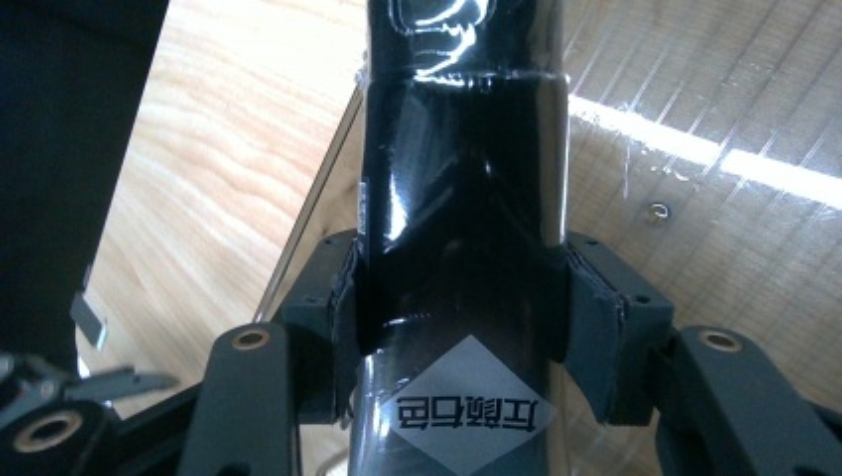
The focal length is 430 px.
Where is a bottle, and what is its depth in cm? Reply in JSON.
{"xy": [463, 332], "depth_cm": 7.8}
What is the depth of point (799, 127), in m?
0.129
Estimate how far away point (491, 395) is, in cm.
7.8
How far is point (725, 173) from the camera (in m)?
0.138
